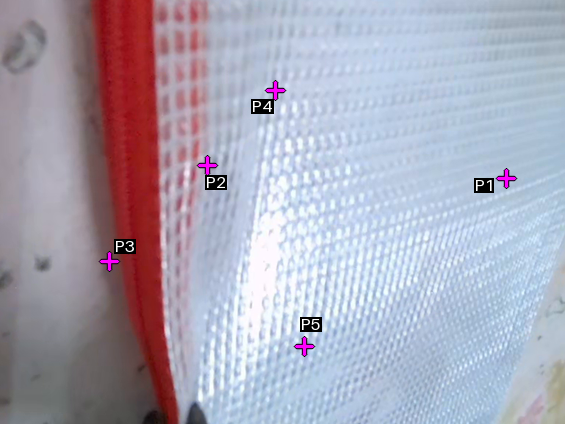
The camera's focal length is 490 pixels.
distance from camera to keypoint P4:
77 mm
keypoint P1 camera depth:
141 mm
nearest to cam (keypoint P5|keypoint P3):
keypoint P3
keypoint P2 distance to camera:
75 mm
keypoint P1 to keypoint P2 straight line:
94 mm
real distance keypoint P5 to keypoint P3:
55 mm
